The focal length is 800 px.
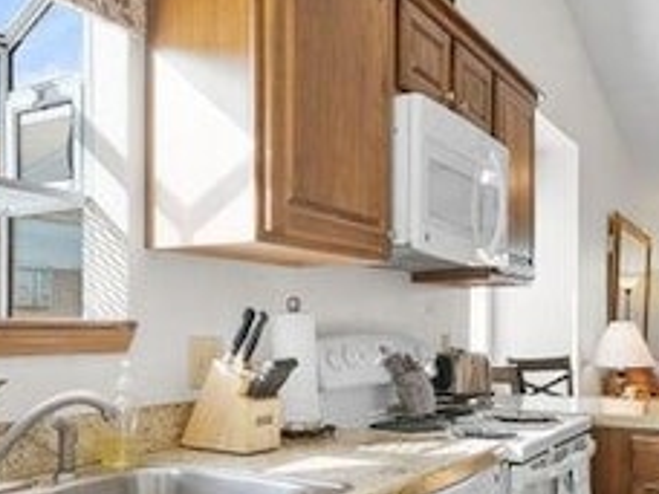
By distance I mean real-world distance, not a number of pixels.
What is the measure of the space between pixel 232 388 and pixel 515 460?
0.68 meters

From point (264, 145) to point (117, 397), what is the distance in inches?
22.9

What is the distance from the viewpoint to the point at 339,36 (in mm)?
1830

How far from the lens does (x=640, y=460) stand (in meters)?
2.42

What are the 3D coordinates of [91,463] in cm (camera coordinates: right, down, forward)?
(-46, 42, 149)

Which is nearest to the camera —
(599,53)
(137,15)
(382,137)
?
(137,15)

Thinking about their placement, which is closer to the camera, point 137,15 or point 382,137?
point 137,15

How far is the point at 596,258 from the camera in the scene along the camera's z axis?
17.9ft

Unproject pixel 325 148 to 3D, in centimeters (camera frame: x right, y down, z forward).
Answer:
(-1, -21, 176)

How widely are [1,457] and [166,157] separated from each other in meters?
0.72

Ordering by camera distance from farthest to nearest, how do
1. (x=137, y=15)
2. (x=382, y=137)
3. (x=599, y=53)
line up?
(x=599, y=53) > (x=382, y=137) > (x=137, y=15)

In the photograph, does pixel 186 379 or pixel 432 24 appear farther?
pixel 432 24

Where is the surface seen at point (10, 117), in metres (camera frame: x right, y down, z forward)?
(-0.90, -0.36, 2.30)

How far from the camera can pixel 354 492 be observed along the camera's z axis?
1.25 meters

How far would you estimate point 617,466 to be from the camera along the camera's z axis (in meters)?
2.45

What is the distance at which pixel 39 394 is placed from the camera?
1.46 meters

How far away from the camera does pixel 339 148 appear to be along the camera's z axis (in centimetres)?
182

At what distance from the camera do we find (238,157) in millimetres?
1604

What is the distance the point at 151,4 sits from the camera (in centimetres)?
175

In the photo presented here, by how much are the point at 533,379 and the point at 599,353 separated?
67 centimetres

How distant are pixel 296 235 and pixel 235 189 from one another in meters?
0.16

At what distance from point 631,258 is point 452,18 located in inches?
191

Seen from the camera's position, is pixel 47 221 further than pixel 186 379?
Yes
